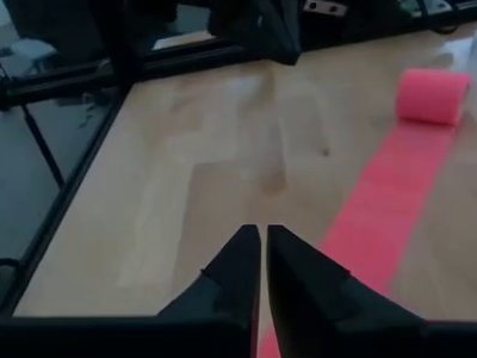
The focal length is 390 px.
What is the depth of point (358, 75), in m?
0.454
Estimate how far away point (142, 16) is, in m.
0.274
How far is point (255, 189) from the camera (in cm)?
32.9
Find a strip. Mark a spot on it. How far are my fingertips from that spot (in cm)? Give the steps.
Where the fingertips would meet: pixel (261, 238), depth ~ 10.9 cm
Strip: pixel (370, 230), depth ~ 26.9 cm
Forward = object depth - fingertip depth = 26.9 - 10.9 = 16.0 cm
Right of the fingertips ~ 9.2 cm
Down from the fingertips ~ 2.2 cm
Distance = sqrt(forward**2 + right**2 + down**2) = sqrt(16.0**2 + 9.2**2 + 2.2**2) = 18.6 cm
